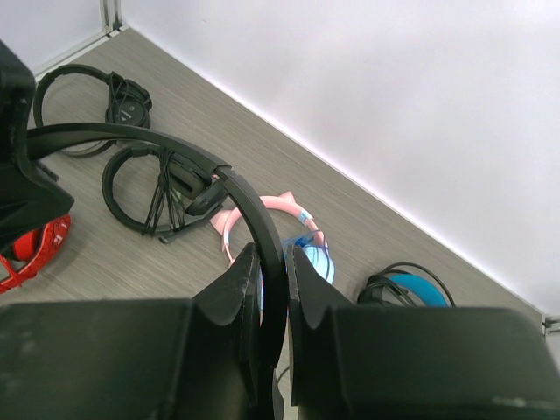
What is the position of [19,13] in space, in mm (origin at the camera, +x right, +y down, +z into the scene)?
(-434, -325, 565)

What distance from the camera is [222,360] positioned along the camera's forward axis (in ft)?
0.17

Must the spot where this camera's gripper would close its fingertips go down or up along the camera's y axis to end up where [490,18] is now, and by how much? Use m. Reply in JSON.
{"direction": "up", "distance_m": 0.266}

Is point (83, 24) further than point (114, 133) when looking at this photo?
Yes

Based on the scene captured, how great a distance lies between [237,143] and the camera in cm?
68.1

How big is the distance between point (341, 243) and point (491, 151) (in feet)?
0.98

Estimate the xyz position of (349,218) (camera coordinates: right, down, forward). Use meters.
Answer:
(0.138, 0.018, 0.696)

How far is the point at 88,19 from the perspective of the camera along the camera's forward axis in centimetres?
69.2

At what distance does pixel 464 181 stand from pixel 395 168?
126 millimetres

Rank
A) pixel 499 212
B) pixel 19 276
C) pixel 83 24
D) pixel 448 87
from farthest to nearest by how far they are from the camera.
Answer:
1. pixel 83 24
2. pixel 499 212
3. pixel 448 87
4. pixel 19 276

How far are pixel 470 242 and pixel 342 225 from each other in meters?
0.29

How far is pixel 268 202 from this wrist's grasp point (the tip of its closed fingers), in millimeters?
472

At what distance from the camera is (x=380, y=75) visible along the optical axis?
56.1cm

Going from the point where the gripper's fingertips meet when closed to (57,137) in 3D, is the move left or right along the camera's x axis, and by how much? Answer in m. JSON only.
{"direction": "left", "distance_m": 0.081}

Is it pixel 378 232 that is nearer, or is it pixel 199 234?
pixel 199 234

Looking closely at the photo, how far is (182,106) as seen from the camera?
2.222 feet

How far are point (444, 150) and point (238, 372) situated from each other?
0.63m

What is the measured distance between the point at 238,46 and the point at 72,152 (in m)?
0.35

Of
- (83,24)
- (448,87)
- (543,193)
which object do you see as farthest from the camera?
(83,24)

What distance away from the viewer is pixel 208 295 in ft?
0.28

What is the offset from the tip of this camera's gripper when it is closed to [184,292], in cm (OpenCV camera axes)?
(-14.6, 11.0, 37.6)

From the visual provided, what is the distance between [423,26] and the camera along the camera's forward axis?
1.579ft

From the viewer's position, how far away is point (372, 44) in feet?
1.74

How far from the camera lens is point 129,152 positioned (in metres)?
0.55

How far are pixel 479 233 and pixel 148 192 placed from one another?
0.65 m

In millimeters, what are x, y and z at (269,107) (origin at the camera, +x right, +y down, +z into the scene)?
(-26, -214, 716)

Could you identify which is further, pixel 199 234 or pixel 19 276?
pixel 199 234
